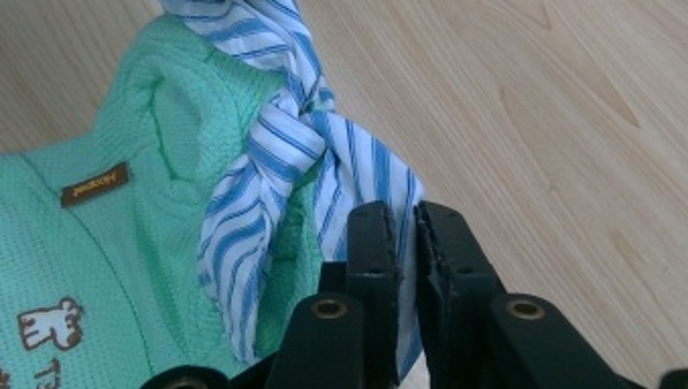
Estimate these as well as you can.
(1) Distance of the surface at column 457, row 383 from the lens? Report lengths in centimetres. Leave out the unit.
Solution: 7.4
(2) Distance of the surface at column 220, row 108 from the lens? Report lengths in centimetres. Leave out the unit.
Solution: 13.6
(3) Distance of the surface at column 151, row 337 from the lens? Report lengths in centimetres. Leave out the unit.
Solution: 18.0
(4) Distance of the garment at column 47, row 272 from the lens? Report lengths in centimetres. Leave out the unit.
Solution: 18.9
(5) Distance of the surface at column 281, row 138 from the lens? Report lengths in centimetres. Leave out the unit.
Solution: 10.1
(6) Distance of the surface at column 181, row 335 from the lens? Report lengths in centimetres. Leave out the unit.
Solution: 17.8
